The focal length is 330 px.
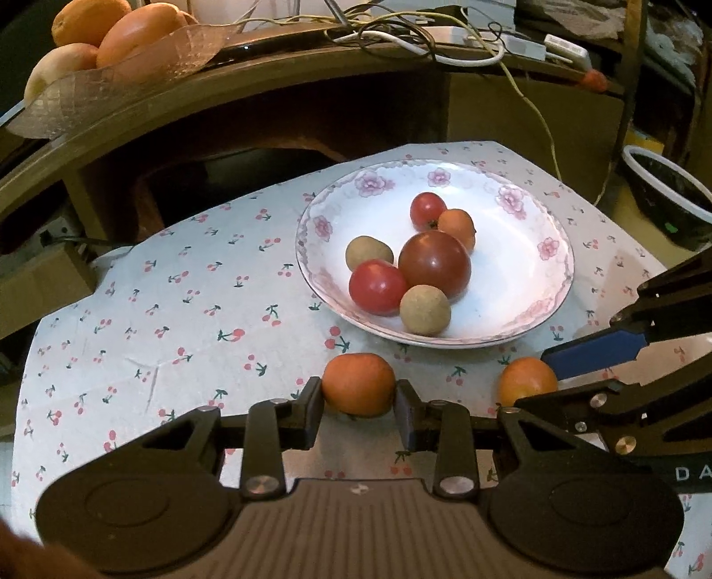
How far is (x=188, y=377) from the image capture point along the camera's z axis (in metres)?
0.18

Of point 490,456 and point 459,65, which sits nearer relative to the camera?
point 490,456

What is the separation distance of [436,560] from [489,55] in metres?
0.46

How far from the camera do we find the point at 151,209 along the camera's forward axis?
295mm

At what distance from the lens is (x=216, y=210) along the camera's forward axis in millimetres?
296

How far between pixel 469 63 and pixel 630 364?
12.81 inches

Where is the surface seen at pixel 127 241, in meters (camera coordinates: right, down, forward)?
(-0.247, -0.073, 0.288)

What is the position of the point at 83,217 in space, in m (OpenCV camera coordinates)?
(-0.270, -0.090, 0.233)

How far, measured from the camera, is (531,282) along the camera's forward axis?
0.20 metres

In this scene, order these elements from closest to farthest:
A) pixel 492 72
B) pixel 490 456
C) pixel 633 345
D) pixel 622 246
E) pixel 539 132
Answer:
pixel 633 345 < pixel 490 456 < pixel 622 246 < pixel 492 72 < pixel 539 132

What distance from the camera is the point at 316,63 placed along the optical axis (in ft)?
0.77

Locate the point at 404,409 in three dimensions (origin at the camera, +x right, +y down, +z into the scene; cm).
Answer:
(1.8, 3.8, 12.1)

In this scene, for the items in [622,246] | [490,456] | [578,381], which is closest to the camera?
[490,456]

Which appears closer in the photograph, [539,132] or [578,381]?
[578,381]

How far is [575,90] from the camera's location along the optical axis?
35.0 centimetres

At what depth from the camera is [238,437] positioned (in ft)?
0.31

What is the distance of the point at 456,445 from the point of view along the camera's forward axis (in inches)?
3.03

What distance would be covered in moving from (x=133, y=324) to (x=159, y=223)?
145 millimetres

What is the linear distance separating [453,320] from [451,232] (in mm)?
59

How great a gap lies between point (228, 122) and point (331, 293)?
0.29 metres

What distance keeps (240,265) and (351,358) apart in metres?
0.14

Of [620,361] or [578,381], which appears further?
[578,381]

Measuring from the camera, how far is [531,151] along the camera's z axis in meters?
0.41
